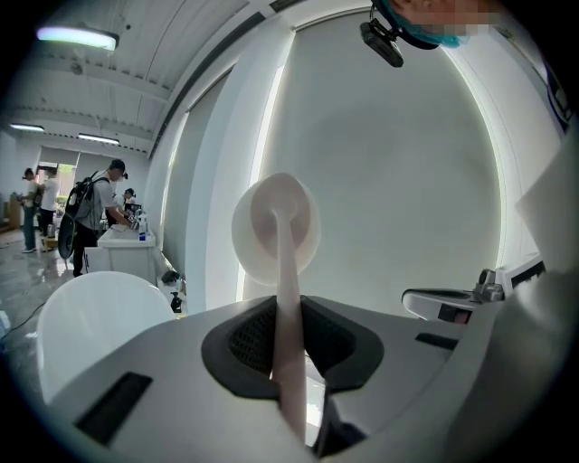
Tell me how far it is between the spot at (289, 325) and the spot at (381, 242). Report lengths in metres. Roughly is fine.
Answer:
Roughly 0.32m
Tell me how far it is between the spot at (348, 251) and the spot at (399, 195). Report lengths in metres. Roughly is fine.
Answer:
Roughly 0.20m
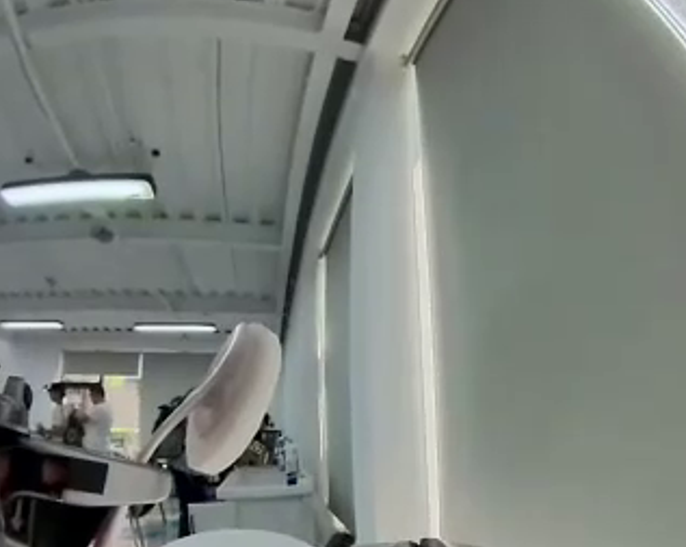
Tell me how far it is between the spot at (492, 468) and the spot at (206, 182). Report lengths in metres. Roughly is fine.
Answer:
Roughly 2.99m
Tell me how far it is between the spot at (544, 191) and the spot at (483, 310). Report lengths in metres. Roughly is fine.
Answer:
Roughly 0.28m
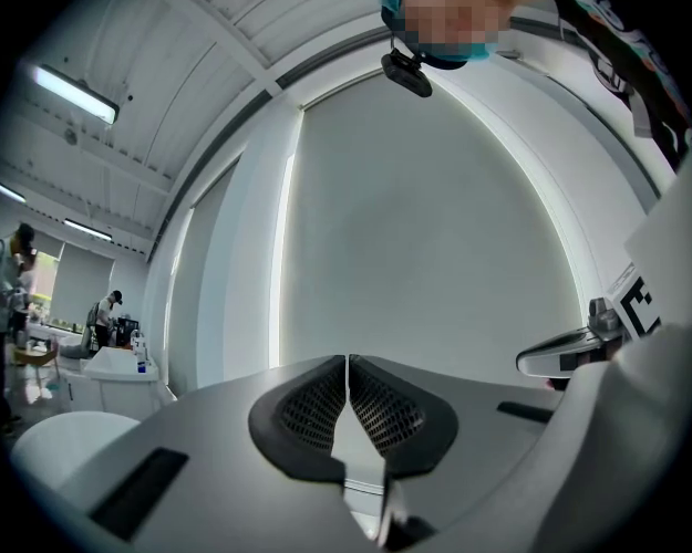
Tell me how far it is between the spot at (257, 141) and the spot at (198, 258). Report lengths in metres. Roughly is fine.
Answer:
Roughly 1.02m
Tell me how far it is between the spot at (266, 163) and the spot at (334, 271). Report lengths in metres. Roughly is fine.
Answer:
Roughly 0.54m
